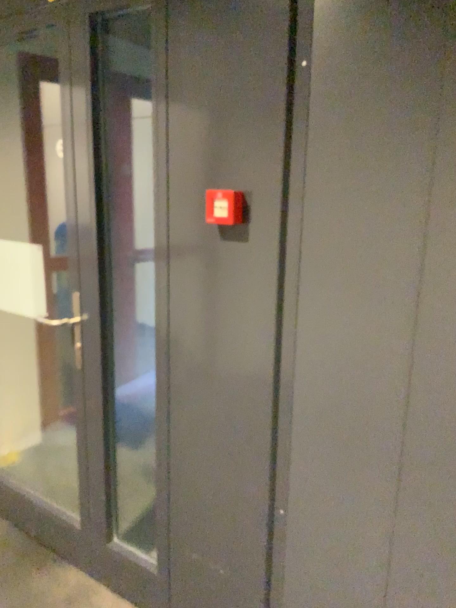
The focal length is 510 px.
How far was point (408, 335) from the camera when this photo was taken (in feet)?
3.85

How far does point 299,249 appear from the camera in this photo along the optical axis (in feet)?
4.26

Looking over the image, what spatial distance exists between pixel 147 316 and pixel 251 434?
219 cm

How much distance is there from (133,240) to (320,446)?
2.35 metres

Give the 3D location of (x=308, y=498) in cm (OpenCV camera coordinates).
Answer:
(22, 55, 141)

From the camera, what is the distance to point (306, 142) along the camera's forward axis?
1.23m

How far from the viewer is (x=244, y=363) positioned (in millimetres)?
1428

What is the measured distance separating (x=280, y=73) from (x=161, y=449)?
1.19 m

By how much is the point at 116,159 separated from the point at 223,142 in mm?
2019

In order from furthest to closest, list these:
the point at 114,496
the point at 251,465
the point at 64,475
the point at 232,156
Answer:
the point at 64,475 > the point at 114,496 > the point at 251,465 > the point at 232,156

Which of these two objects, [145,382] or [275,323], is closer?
[275,323]

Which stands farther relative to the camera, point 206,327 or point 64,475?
point 64,475

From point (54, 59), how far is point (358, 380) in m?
2.43

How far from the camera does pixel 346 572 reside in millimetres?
1377

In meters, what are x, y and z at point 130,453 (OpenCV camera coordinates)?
(-0.38, 0.61, 2.00)

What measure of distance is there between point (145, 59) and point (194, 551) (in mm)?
2592

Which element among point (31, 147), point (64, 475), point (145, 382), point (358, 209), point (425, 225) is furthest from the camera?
point (145, 382)

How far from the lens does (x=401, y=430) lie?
1.22 m

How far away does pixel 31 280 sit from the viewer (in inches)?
82.6

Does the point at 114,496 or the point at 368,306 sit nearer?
the point at 368,306

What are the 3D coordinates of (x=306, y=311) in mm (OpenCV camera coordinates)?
(204, 35, 1318)

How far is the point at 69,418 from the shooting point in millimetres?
3354

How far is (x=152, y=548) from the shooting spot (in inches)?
71.3
